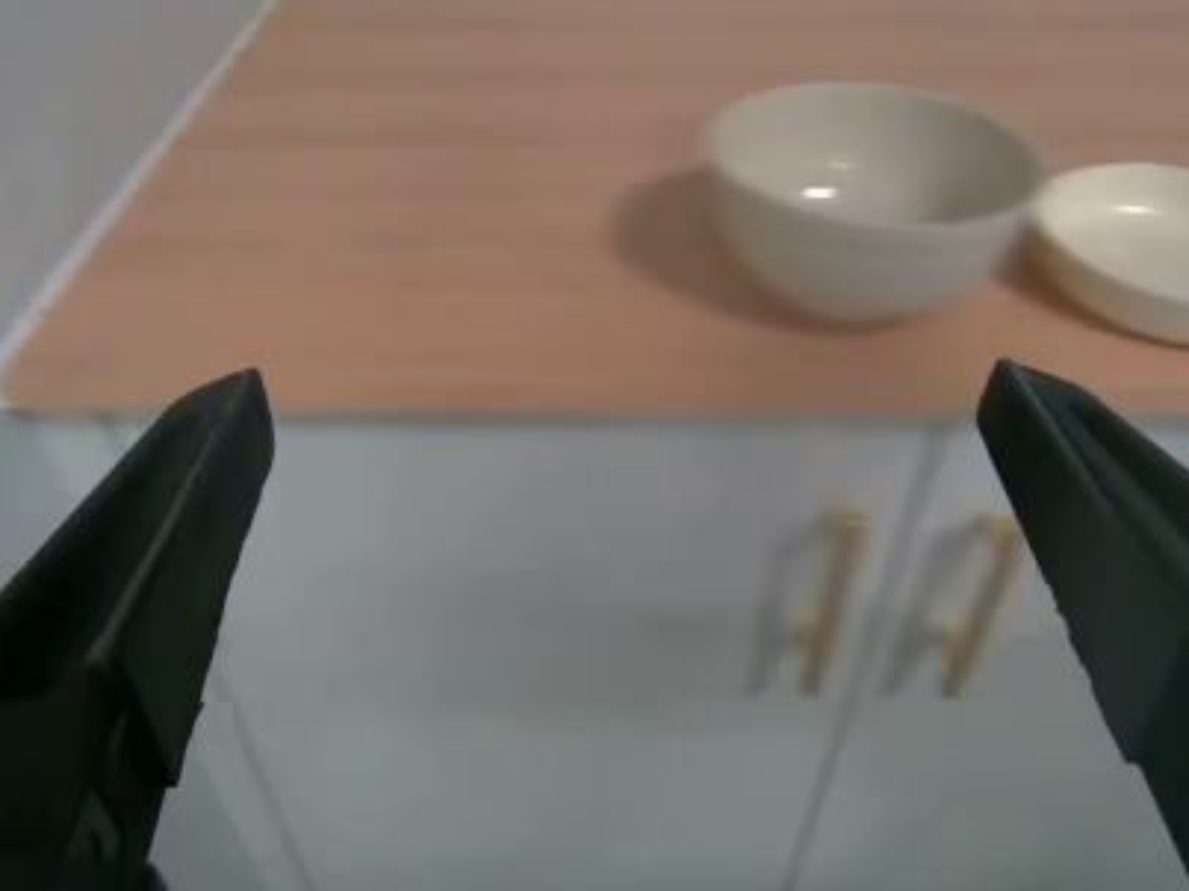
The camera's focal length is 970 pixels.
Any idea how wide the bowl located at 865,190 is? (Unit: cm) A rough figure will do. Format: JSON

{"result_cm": 14}

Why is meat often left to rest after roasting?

Resting lets the juices settle back through the meat so it stays moist when cut.

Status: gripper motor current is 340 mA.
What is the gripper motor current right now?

The gripper motor current is 340 mA.

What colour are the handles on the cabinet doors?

Gold or brass

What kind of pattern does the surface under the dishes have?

Wood grain

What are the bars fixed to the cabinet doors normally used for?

Pulling the doors open

